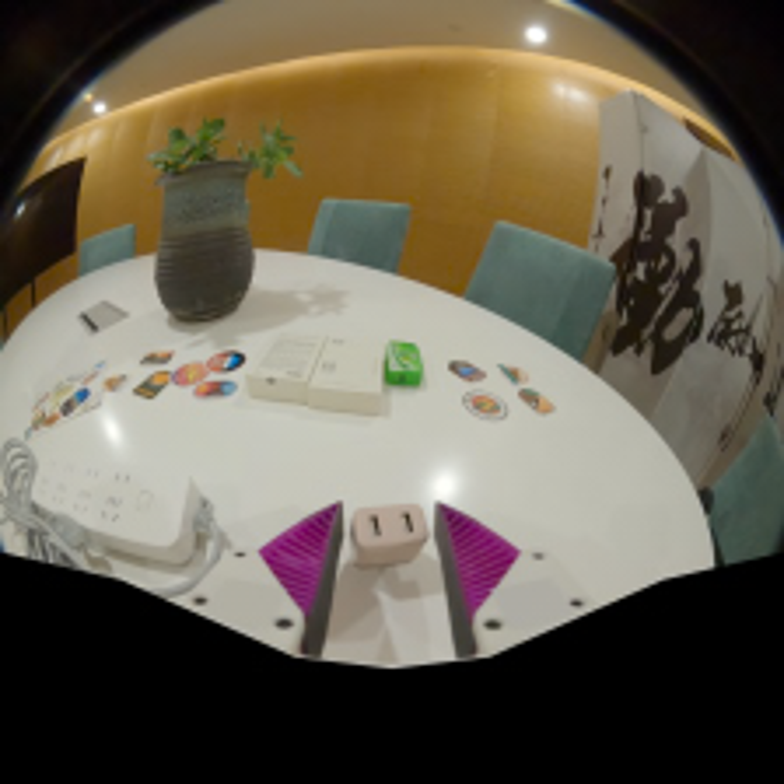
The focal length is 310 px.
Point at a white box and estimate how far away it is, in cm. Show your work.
Location: (348, 372)
Endpoints: (313, 376), (379, 376)
Size in pixels = 379 - 313 = 66 px
True size ~ 7.2 cm
Distance = focal length * true size / size in pixels = 310 * 7.2 / 66 = 33.8 cm
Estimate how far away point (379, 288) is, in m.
0.704
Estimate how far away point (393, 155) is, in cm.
193.2
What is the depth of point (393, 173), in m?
2.020
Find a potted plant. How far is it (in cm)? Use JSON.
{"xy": [204, 250], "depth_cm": 37.6}
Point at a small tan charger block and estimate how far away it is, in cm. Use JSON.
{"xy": [390, 526], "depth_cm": 15.2}
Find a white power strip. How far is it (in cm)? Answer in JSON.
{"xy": [152, 516], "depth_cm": 14.7}
